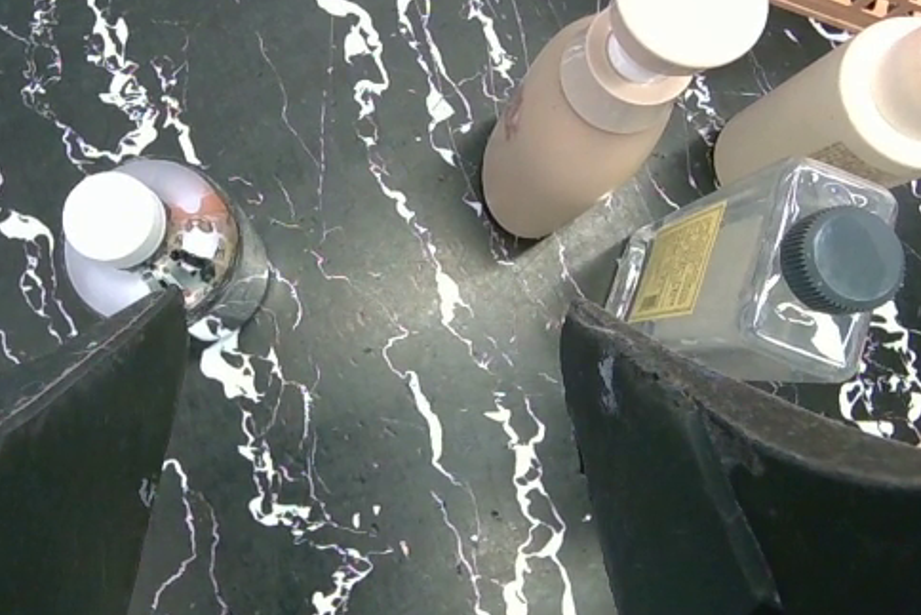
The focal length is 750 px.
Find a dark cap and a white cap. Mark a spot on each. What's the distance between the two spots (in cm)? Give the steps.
Dark cap: at (842, 254), depth: about 24.0 cm
White cap: at (115, 221), depth: about 24.8 cm
Difference across the image: about 23.9 cm
Depth difference = 24.8 - 24.0 = 0.8 cm
Straight-line distance = sqrt(difference across the image^2 + depth difference^2) = sqrt(23.9^2 + 0.8^2) = 23.9 cm
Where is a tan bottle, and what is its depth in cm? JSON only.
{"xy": [585, 120], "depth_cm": 28.9}
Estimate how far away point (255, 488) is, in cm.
39.1
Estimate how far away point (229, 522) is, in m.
0.387
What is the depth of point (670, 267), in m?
0.335
